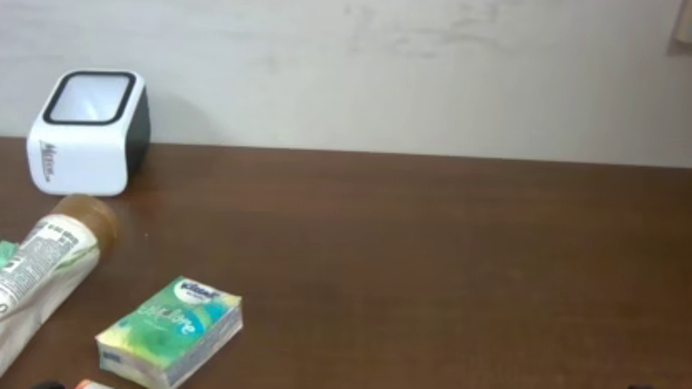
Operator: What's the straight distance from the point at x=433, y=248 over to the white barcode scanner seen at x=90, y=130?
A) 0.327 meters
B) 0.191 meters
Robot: A)
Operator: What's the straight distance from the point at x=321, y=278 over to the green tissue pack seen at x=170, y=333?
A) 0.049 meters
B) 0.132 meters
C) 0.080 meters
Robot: B)
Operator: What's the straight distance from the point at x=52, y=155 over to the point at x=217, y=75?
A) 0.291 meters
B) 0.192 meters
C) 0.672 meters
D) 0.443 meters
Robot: B)
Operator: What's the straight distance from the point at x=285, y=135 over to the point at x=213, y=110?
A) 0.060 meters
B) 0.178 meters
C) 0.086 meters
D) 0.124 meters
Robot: C)
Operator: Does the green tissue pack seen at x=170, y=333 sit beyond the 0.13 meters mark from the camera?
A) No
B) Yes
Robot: B)
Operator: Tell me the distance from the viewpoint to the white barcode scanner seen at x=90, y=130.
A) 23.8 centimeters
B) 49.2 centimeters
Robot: B)
